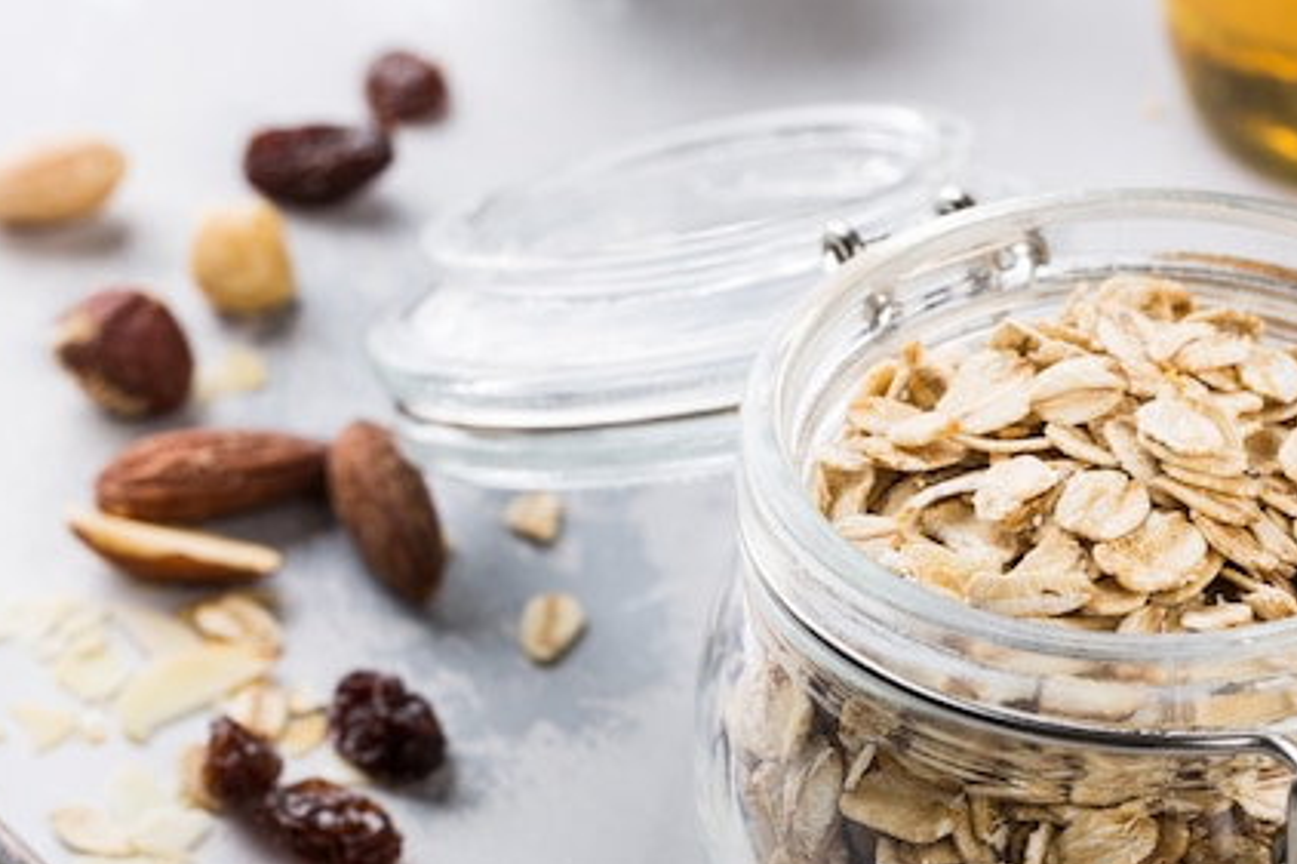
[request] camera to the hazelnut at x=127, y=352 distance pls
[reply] About 42.7 centimetres.
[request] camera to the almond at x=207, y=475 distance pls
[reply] About 41.2 centimetres.
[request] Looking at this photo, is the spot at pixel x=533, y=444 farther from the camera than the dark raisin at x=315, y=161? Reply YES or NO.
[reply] NO.
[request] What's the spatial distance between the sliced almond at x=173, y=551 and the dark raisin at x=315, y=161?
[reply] About 7.0 centimetres.
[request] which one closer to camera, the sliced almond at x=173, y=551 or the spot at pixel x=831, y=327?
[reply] The spot at pixel x=831, y=327.
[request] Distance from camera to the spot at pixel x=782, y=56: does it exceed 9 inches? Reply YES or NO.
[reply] YES.
